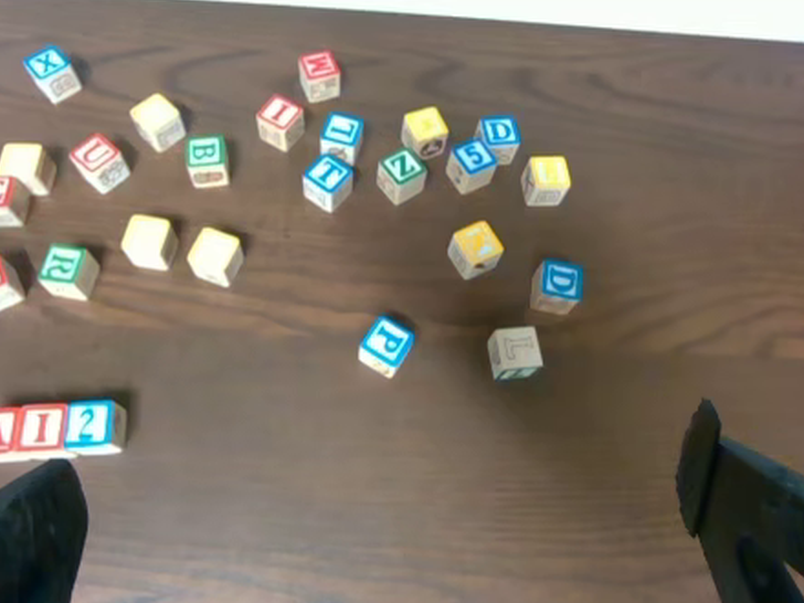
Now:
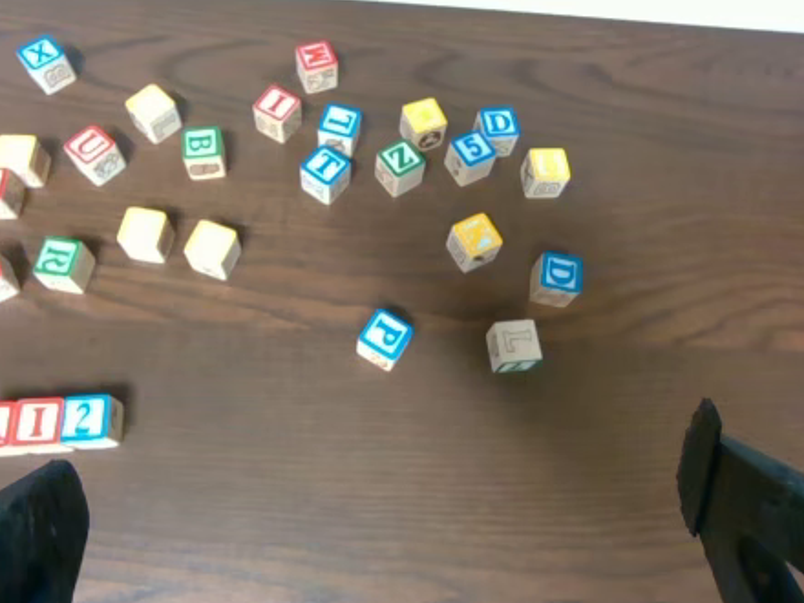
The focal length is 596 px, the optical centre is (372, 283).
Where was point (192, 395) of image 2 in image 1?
[195, 401]
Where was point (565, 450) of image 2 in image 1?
[566, 457]
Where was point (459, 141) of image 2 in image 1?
[460, 149]
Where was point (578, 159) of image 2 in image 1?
[578, 167]
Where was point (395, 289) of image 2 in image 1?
[397, 296]
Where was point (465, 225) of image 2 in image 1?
[466, 233]
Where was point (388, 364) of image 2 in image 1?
[389, 371]
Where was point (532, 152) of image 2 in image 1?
[533, 160]
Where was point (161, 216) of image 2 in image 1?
[165, 224]
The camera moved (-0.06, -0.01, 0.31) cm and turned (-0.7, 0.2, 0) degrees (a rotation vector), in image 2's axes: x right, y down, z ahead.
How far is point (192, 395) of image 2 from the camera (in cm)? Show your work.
Same point in image 1: (195, 401)
Lens distortion: small
Without the rotation = (195, 401) rotated by (0.7, -0.2, 0) degrees = (193, 394)
Parallax in x = 193 - 192 = 1 px, too small to triangulate
Estimated depth ~ 42.8 cm
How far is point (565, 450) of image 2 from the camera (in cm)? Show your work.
Same point in image 1: (566, 457)
Lens distortion: small
Without the rotation = (566, 457) rotated by (0.7, -0.2, 0) degrees = (563, 449)
Parallax in x = 563 - 565 = -2 px, too small to triangulate
Estimated depth ~ 42.9 cm
